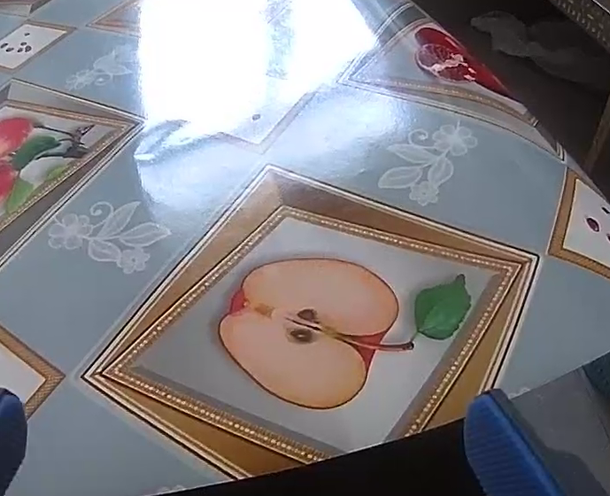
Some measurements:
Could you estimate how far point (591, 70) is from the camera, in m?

1.07 m

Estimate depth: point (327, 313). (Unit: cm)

21 cm

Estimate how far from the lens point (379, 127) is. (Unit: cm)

28 cm

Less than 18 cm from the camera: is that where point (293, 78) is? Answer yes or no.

No

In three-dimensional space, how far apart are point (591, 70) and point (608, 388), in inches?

30 in

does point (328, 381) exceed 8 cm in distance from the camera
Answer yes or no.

Yes

